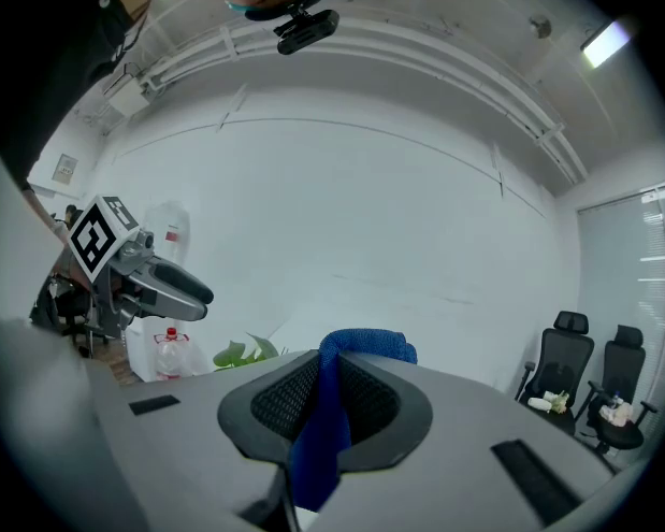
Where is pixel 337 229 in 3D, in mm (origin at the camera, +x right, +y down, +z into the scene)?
(30, -206, 902)

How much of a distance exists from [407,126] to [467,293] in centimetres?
125.7

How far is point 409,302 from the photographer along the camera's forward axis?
0.878 m

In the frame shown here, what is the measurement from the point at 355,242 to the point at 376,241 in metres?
0.123

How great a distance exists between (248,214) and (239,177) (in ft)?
0.964

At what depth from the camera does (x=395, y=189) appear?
2.961ft

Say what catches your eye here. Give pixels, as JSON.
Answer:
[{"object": "blue cloth", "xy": [327, 422]}]

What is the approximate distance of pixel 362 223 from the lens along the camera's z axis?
90.0 centimetres

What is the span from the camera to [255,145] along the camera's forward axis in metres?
0.939

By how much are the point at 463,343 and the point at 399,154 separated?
1335mm

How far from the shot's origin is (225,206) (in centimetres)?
92.7

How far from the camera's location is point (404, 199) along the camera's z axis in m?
0.899

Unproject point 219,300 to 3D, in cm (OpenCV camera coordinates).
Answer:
(-71.5, 21.5, 90.2)

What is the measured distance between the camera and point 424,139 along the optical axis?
91.5cm

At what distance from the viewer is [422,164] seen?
90.5 cm
